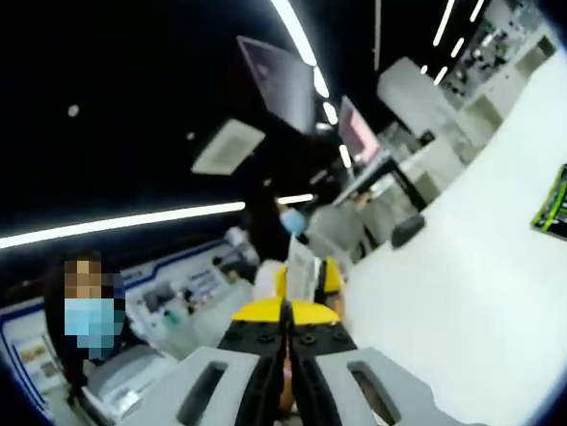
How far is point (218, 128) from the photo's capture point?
2.422 meters

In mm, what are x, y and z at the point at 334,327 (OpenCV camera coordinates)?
(22, 51, 78)

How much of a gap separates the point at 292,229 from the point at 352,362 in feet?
2.322

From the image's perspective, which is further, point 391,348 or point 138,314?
point 138,314

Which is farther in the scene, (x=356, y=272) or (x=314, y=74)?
(x=314, y=74)

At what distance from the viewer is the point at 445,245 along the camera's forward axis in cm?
23.2

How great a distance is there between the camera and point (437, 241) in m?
0.264

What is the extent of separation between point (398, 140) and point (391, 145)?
0.691ft

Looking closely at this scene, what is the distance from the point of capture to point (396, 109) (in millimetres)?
3680

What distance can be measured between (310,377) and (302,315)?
1.57 inches

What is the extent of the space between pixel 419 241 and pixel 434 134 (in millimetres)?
4301

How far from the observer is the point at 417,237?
346 mm

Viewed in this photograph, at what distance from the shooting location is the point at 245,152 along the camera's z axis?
315.4 centimetres

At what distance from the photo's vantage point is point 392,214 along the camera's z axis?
4.971 ft

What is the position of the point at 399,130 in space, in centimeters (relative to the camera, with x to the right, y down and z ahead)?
(270.2, -191.2, 395.6)

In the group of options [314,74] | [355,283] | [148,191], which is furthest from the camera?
[148,191]

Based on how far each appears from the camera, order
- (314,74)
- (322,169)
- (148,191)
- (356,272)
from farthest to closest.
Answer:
(322,169), (148,191), (314,74), (356,272)

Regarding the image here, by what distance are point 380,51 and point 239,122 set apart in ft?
10.866

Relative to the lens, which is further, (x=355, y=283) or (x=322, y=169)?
(x=322, y=169)

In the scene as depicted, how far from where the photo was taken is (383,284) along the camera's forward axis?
0.975 ft

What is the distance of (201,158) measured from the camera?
2592 mm

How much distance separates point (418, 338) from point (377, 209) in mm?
1571

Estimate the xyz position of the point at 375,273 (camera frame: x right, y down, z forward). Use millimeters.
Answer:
(179, 120, 360)
